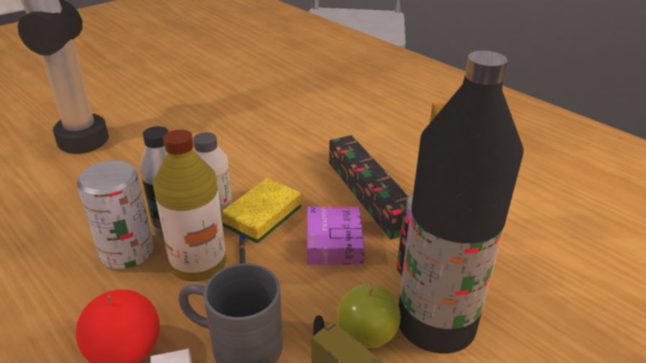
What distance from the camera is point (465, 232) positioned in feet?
1.586

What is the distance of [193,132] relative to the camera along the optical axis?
0.944m

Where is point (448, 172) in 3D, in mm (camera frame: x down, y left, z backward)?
(-7, -104, -455)

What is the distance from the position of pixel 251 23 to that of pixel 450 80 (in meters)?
0.540

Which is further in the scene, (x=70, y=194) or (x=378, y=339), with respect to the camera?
(x=70, y=194)

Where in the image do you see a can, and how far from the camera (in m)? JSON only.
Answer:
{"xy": [116, 214], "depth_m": 0.624}

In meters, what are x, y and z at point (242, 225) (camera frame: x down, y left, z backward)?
(0.057, 0.104, -0.716)

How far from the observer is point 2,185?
2.676 feet

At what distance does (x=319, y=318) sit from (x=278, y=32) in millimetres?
893

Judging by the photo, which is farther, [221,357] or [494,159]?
[221,357]

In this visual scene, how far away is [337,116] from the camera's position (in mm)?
996

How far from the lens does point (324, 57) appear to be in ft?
3.979

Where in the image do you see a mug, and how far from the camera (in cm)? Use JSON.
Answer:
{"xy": [239, 300], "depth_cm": 59.4}

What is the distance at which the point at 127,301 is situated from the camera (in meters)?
0.542

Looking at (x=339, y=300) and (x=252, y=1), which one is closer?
(x=339, y=300)

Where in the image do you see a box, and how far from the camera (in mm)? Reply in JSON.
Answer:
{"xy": [369, 184], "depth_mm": 752}

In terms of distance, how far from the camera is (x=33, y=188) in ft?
2.660

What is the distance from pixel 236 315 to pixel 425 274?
215mm

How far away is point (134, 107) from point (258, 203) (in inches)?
16.17

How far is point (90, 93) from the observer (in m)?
1.059
